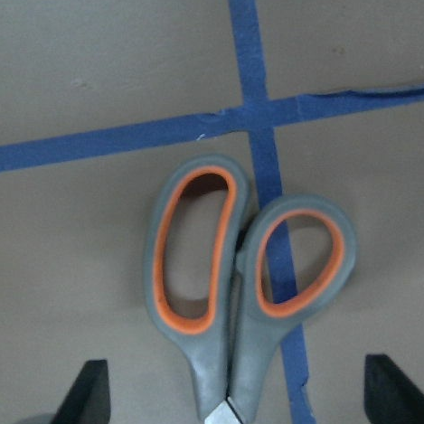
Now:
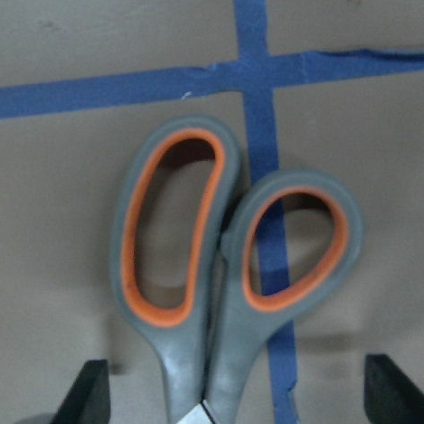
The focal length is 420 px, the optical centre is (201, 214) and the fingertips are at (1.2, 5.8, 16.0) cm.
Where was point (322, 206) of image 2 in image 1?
[321, 225]
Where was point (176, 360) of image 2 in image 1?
[203, 362]
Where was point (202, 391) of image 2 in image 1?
[227, 389]
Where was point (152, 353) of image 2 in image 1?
[182, 358]
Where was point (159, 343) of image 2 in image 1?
[188, 349]
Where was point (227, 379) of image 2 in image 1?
[247, 377]
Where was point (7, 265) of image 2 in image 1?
[54, 286]
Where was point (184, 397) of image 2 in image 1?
[212, 395]
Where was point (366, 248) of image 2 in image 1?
[360, 258]
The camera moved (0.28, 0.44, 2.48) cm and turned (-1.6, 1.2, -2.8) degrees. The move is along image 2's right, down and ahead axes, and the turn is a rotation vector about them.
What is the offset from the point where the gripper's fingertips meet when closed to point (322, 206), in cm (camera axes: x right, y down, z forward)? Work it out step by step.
In image 1: (321, 225)
Lens distortion: small
Without the rotation = (321, 225) rotated by (1.6, -1.2, 2.8) degrees = (311, 219)
Parallax in y = 219 - 206 = 13 px
Pixels from centre = 219 - 214 = 5 px
Depth = (focal length * move down - pixels from centre * move ahead) / parallax = (420 * 0.44 - 5 * 2.48) / 13 = (184.8 - 12.4) / 13 = 172.4 / 13 = 13.3 cm
Right of the camera = (x - centre x) * depth / focal length = (322 - 201) * 13.3 / 420 = 3.8 cm
Down from the camera = (y - centre y) * depth / focal length = (206 - 214) * 13.3 / 420 = -0.3 cm
From the fingertips = (right, down, depth) - fingertips = (3.8, -0.3, 13.3) - (1.2, 5.8, 16.0) = (2.6, -6.1, -2.7) cm
Between the fingers? no
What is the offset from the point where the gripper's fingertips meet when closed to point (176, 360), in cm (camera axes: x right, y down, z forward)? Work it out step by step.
In image 1: (203, 362)
Lens distortion: small
Without the rotation = (203, 362) rotated by (1.6, -1.2, 2.8) degrees = (187, 349)
Parallax in x = 187 - 176 = 11 px
Pixels from centre = 187 - 201 = -14 px
Depth = (focal length * move right - pixels from centre * move ahead) / parallax = (420 * 0.28 - (-14) * 2.48) / 11 = (117.6 - (-34.72)) / 11 = 152.32 / 11 = 13.8 cm
Right of the camera = (x - centre x) * depth / focal length = (176 - 201) * 13.8 / 420 = -0.8 cm
Down from the camera = (y - centre y) * depth / focal length = (360 - 214) * 13.8 / 420 = 4.8 cm
From the fingertips = (right, down, depth) - fingertips = (-0.8, 4.8, 13.8) - (1.2, 5.8, 16.0) = (-2.0, -1.0, -2.2) cm
Between the fingers? maybe
